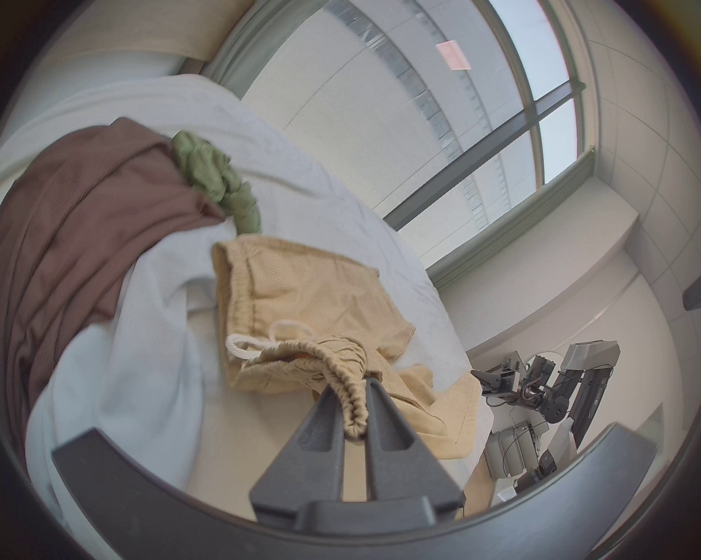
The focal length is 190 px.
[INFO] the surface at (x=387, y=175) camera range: 49.6 in.
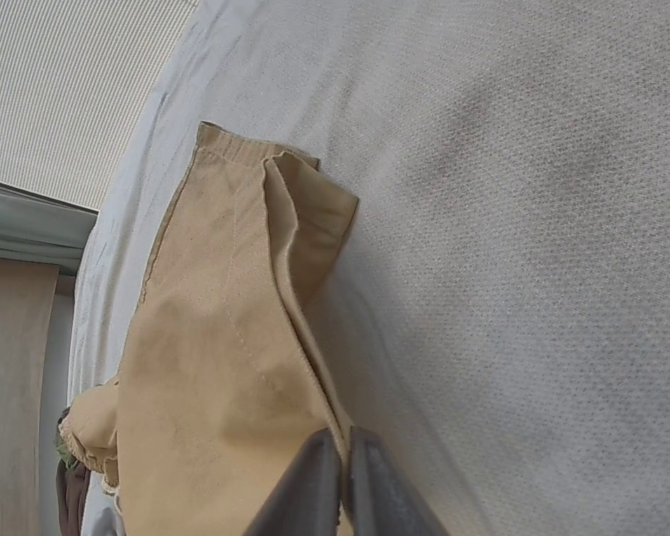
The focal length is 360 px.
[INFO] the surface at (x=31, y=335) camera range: 38.5 in.
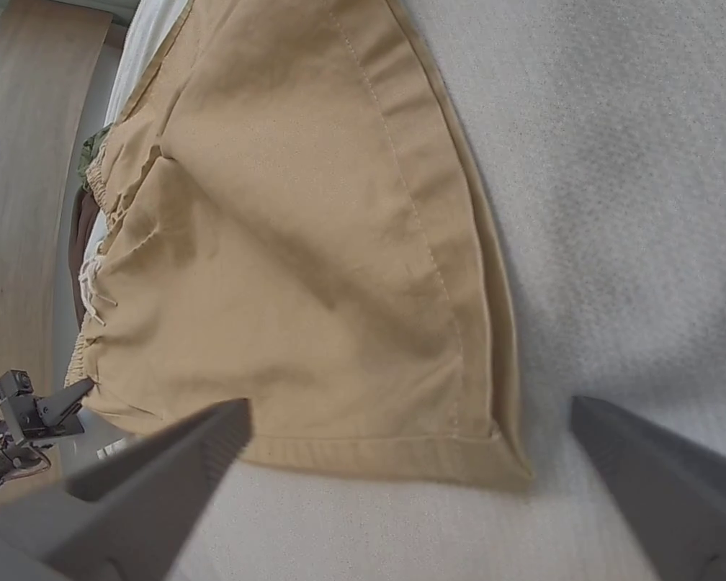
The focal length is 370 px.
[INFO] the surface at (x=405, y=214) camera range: 4.3 in.
